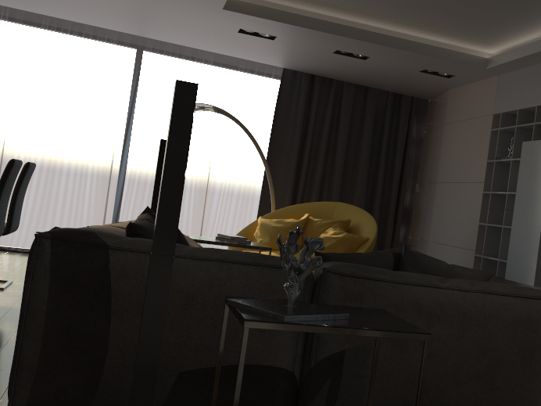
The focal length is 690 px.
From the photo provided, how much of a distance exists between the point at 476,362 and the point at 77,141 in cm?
631

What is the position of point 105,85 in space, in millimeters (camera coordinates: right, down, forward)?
(-1831, -1328, 8185)

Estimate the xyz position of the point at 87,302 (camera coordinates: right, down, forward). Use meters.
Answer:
(-0.66, 0.37, 2.68)

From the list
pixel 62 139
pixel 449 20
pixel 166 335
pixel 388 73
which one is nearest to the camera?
pixel 166 335

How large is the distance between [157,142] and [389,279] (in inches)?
236

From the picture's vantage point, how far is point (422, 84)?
25.7 ft

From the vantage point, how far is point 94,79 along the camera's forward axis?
812 cm

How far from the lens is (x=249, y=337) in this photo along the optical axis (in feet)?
8.81

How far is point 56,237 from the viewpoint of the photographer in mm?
2717

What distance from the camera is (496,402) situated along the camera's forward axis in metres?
2.70

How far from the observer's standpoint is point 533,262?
5.66 metres

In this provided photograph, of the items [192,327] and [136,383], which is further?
[192,327]

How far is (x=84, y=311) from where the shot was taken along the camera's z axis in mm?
2678

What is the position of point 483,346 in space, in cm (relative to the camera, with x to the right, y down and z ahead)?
(86, 58, 270)

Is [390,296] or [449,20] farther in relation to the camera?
[449,20]

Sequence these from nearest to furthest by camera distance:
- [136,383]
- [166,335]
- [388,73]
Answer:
[136,383] < [166,335] < [388,73]

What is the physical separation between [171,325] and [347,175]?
6277 mm

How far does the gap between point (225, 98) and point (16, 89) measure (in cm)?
224

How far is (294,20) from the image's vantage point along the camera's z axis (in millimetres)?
6192

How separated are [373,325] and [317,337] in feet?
1.87

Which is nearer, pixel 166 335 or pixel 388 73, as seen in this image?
pixel 166 335

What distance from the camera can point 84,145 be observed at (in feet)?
26.7

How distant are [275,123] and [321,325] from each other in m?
6.41
